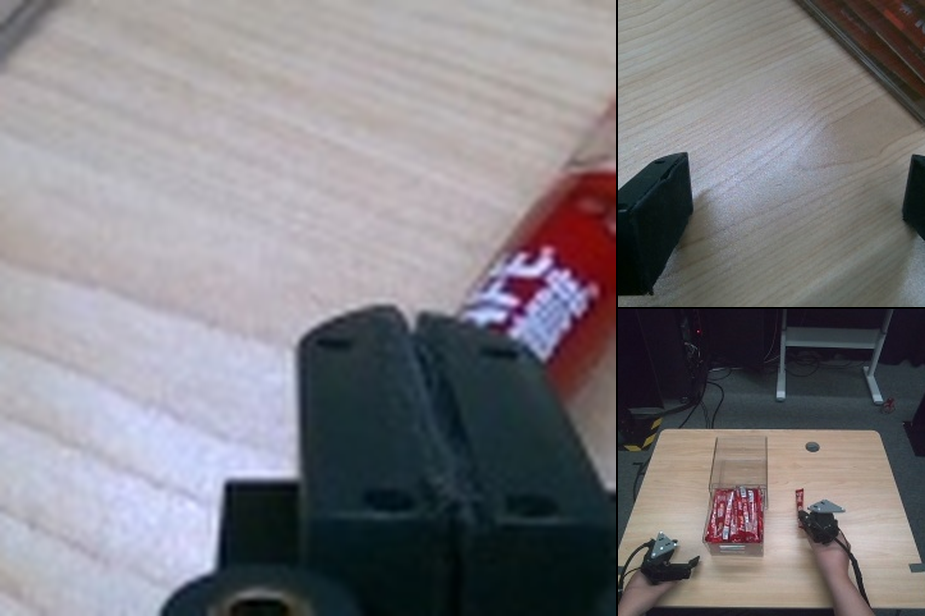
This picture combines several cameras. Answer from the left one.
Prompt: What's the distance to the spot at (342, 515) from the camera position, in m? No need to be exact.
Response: About 0.08 m

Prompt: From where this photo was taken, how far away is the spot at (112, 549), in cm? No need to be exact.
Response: About 14 cm

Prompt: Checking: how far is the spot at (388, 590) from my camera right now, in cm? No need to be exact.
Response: About 8 cm

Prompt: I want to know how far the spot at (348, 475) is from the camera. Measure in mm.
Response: About 84 mm

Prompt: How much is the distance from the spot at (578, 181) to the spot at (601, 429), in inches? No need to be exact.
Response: About 1 in

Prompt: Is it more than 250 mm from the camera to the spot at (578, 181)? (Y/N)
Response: N

